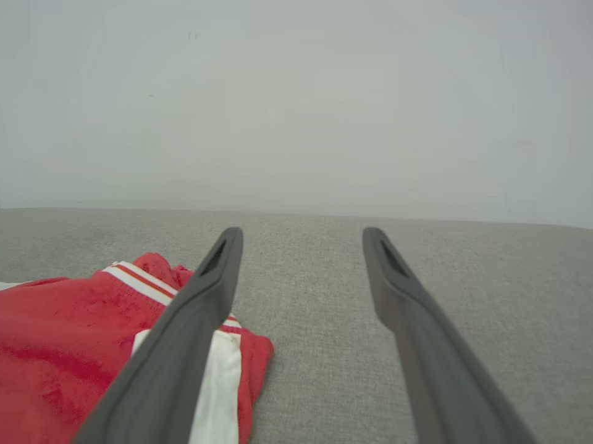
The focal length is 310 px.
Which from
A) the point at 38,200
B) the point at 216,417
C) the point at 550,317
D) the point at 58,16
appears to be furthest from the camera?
the point at 38,200

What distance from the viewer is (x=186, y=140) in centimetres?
58.7

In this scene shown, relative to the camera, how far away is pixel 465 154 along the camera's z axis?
508 millimetres

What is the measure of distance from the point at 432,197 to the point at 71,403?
1.842 feet

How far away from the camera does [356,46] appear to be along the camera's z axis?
464mm

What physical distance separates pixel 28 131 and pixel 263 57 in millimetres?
565

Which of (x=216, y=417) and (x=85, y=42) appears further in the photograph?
(x=85, y=42)

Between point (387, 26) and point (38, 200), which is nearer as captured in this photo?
point (387, 26)

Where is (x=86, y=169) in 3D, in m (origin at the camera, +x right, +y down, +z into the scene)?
(-0.468, -0.117, 0.663)

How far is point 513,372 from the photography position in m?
0.201

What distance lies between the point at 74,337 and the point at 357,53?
0.501m

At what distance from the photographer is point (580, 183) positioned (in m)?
0.496

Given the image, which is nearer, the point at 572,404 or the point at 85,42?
the point at 572,404

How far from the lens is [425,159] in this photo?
524mm

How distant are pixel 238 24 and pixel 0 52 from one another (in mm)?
510

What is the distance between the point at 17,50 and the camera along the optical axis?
0.561 m

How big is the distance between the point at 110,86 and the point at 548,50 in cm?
74.3

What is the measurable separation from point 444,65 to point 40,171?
0.871m

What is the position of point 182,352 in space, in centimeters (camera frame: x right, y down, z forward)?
(-2.6, 3.0, 6.8)

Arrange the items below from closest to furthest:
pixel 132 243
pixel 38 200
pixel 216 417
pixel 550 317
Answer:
pixel 216 417 → pixel 550 317 → pixel 132 243 → pixel 38 200

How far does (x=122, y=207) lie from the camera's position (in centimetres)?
69.2

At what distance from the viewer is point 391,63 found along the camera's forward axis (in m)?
0.466

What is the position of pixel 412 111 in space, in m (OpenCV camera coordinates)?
(0.192, -0.183, 0.492)
